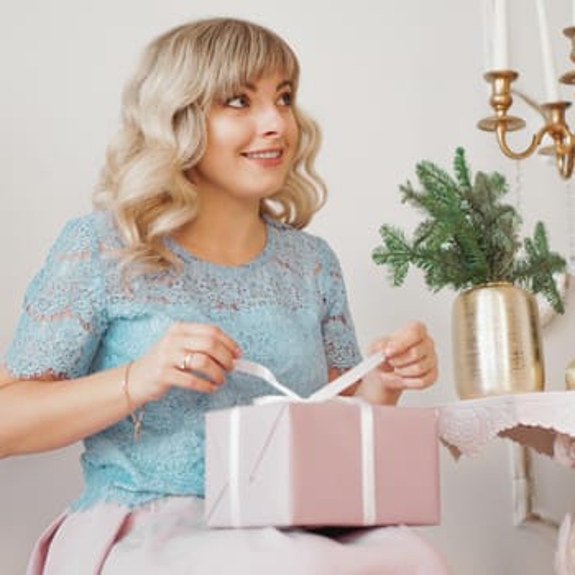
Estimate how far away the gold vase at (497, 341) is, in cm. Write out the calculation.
Opposite edges: (497, 282), (497, 395)
Physical size ≈ 16.3 cm
Size in pixels = 395 - 282 = 113 px
Focal length ≈ 1090 px
Distance = focal length * physical size / size in pixels = 1090 * 16.3 / 113 = 157.2 cm
